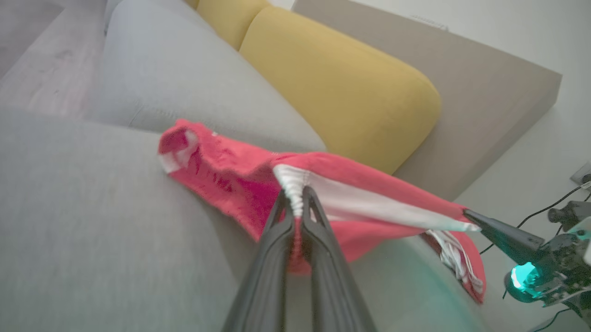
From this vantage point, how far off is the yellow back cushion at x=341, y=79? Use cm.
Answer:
79.3cm.
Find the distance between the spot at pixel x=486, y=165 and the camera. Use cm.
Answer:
79.1cm.
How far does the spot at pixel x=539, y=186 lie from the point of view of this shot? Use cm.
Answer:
81.0cm.
